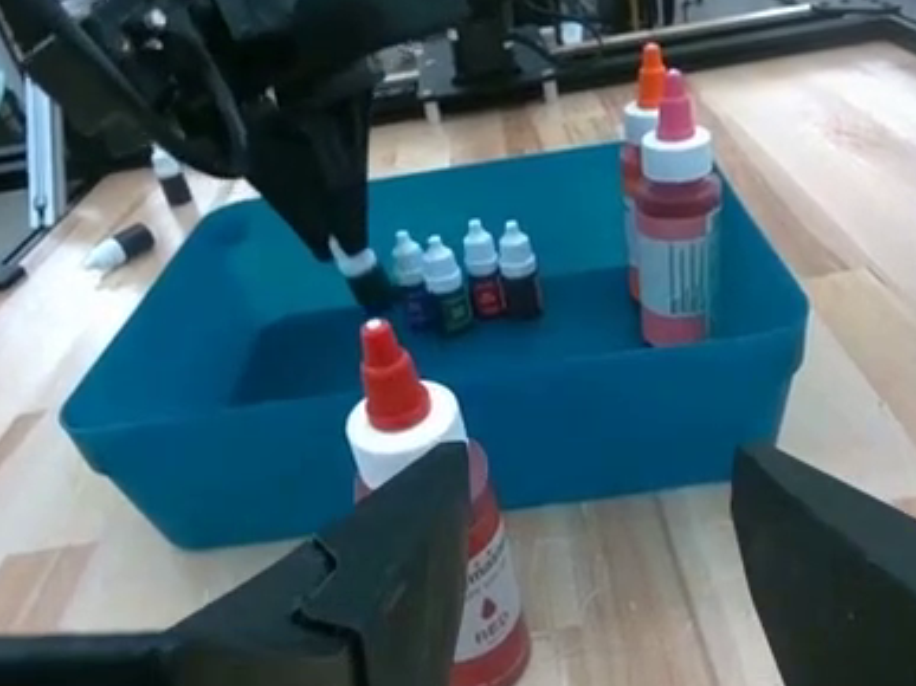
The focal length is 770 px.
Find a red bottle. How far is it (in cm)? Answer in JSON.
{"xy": [680, 190], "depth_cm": 30.0}
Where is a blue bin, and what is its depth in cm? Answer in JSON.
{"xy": [237, 412], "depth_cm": 23.7}
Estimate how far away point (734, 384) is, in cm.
24.6
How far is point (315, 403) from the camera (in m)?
0.237
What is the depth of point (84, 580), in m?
0.288
